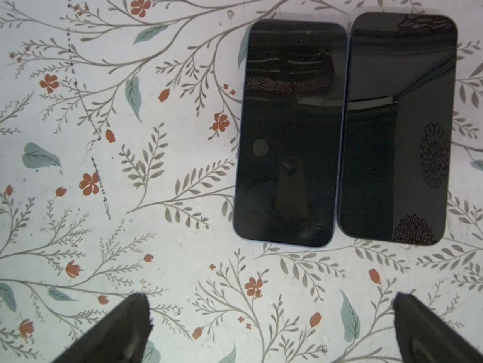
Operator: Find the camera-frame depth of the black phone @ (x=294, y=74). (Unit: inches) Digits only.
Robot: 7.3
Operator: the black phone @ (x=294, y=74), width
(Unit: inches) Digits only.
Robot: 2.8
